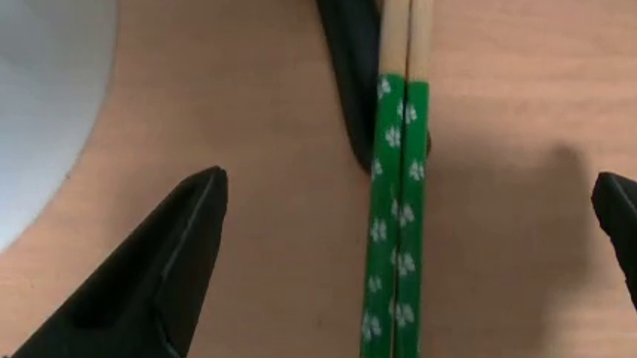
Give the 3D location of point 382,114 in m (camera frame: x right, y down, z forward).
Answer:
(0.018, -0.018, 0.135)

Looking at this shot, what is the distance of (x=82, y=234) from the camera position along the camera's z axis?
142mm

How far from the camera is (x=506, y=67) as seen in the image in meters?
0.144

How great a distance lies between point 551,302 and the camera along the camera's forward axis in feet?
0.435

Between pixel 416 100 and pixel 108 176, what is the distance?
0.089 meters

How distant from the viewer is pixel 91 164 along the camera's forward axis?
14.6 cm

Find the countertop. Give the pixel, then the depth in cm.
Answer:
[545,287], 13.4 cm

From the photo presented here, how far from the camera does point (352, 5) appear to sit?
0.473 ft

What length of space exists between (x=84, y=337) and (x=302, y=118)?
0.086 meters

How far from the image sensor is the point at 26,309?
0.462ft

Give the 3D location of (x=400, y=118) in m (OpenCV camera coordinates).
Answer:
(0.023, -0.017, 0.135)

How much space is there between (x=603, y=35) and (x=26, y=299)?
18.5 centimetres

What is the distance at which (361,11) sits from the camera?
14.4 cm

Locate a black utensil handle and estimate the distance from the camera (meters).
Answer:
(337, 63), 0.145 meters

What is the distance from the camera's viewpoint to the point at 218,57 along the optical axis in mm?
150

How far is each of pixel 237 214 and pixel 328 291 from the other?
34 millimetres
